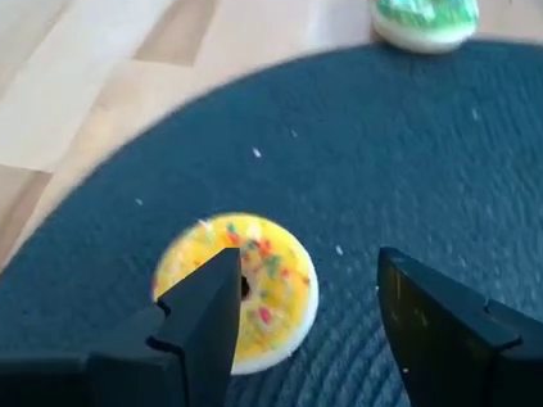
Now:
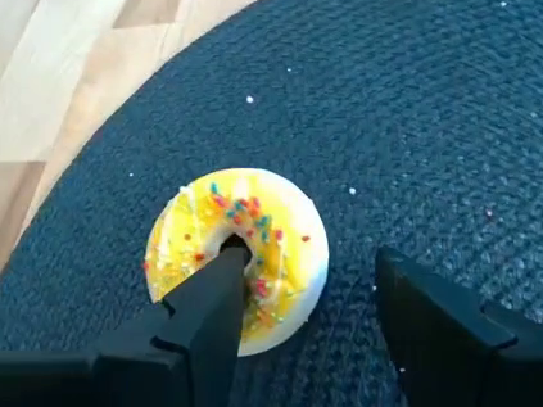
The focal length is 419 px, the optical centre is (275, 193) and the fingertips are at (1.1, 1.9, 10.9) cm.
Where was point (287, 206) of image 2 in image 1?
[294, 251]
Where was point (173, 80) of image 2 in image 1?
[188, 121]
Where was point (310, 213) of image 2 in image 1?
[307, 262]
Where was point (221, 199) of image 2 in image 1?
[236, 237]
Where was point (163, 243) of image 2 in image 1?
[176, 264]
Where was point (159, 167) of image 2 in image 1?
[167, 199]
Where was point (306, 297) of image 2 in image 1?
[297, 332]
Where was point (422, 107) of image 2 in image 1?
[404, 188]
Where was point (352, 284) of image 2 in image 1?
[332, 331]
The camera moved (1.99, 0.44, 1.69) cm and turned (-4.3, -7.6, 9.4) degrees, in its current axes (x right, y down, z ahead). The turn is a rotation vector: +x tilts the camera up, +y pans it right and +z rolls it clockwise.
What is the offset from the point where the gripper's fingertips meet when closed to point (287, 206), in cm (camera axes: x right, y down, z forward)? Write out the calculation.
Same point in image 1: (294, 251)
Lens distortion: small
With the camera's turn undone = (294, 251) rotated by (4.3, 7.6, -9.4) degrees = (357, 212)
Parallax in x = 357 − 287 = 70 px
Pixels from centre = 357 − 275 = 82 px
Depth = (focal length × move right − pixels from centre × move ahead) / parallax = (419 × 1.99 − 82 × 1.69) / 70 = (833.81 − 138.58) / 70 = 695.23 / 70 = 9.9 cm
Right of the camera = (x − centre x) × depth / focal length = (287 − 275) × 9.9 / 419 = 0.3 cm
Down from the camera = (y − centre y) × depth / focal length = (206 − 193) × 9.9 / 419 = 0.3 cm
From the fingertips = (right, down, depth) − fingertips = (0.3, 0.3, 9.9) − (1.1, 1.9, 10.9) = (-0.8, -1.6, -1.0) cm
Is that point where the fingertips would close? maybe
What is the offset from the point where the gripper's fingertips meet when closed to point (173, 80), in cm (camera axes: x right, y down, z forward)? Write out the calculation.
Same point in image 1: (188, 121)
Lens distortion: small
With the camera's turn undone = (188, 121) rotated by (4.3, 7.6, -9.4) degrees = (231, 101)
Parallax in x = 231 − 173 = 58 px
Pixels from centre = 231 − 275 = -44 px
Depth = (focal length × move right − pixels from centre × move ahead) / parallax = (419 × 1.99 − (-44) × 1.69) / 58 = (833.81 − (-74.36)) / 58 = 908.17 / 58 = 15.7 cm
Right of the camera = (x − centre x) × depth / focal length = (173 − 275) × 15.7 / 419 = -3.8 cm
Down from the camera = (y − centre y) × depth / focal length = (80 − 193) × 15.7 / 419 = -4.2 cm
From the fingertips = (right, down, depth) − fingertips = (-3.8, -4.2, 15.7) − (1.1, 1.9, 10.9) = (-4.9, -6.1, 4.8) cm
Is that point where the fingertips would close? no
